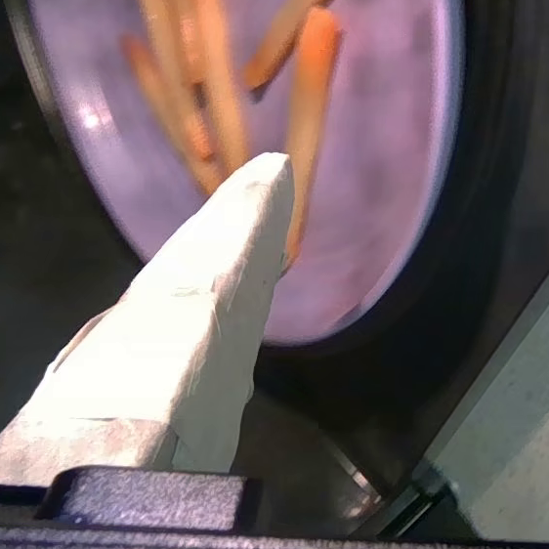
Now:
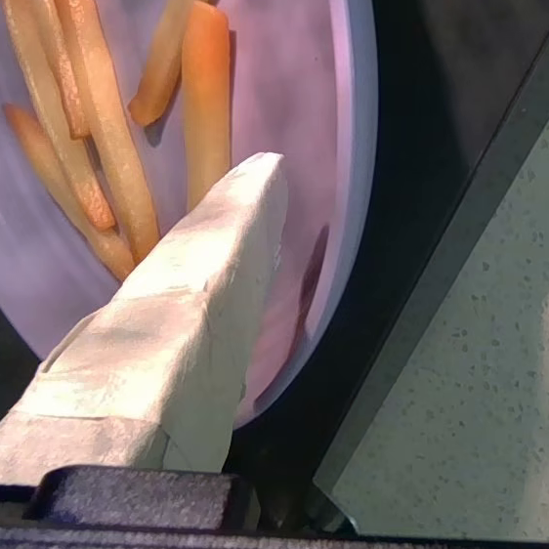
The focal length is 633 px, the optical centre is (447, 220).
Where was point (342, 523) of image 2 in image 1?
[442, 487]
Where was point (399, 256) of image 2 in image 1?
[527, 258]
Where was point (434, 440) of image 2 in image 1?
[532, 417]
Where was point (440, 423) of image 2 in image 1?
[539, 403]
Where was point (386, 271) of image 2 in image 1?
[514, 270]
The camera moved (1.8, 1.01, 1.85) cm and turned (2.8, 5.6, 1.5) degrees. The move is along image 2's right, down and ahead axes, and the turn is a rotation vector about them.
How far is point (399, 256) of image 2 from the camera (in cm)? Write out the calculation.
Match in image 1: (527, 258)
Lens distortion: small
Without the rotation = (527, 258) rotated by (-2.8, -5.6, -1.5) degrees = (466, 287)
Disparity in x = 466 - 399 = 67 px
Pixels from centre = 466 - 447 = 19 px
Depth = (focal length * move right - pixels from centre * move ahead) / disparity = (633 * 1.8 - 19 * 1.85) / 67 = (1139.4 - 35.15) / 67 = 1104.25 / 67 = 16.5 cm
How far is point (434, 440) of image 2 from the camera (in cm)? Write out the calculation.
Match in image 1: (532, 417)
Lens distortion: small
Without the rotation = (532, 417) rotated by (-2.8, -5.6, -1.5) degrees = (476, 448)
Disparity in x = 476 - 434 = 42 px
Pixels from centre = 476 - 447 = 29 px
Depth = (focal length * move right - pixels from centre * move ahead) / disparity = (633 * 1.8 - 29 * 1.85) / 42 = (1139.4 - 53.65) / 42 = 1085.75 / 42 = 25.9 cm
